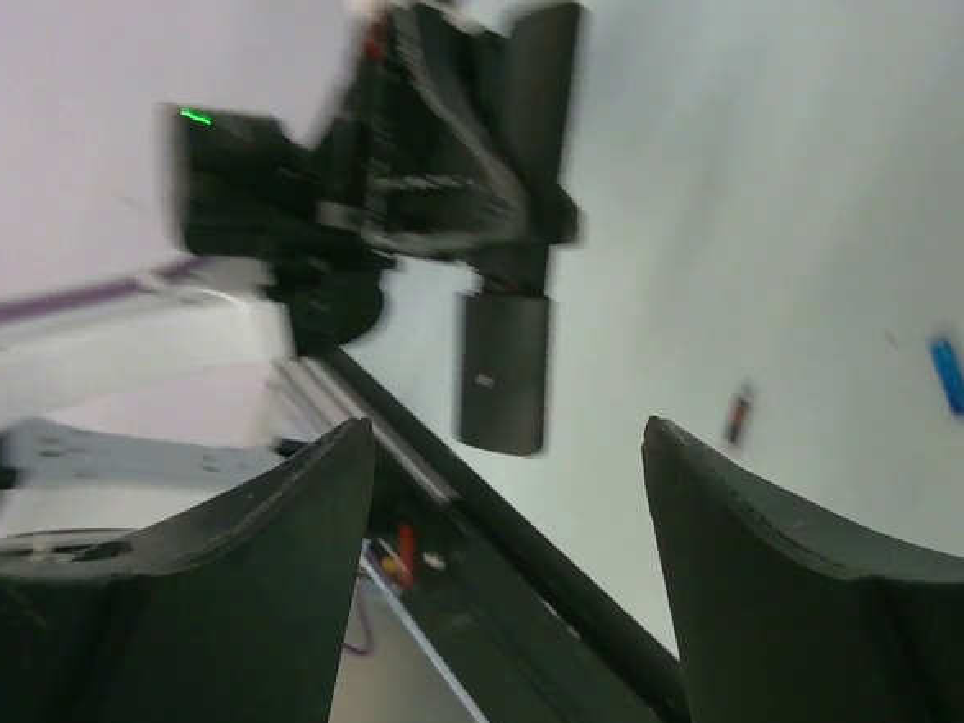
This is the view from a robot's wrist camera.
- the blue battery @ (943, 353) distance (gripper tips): 0.305 metres
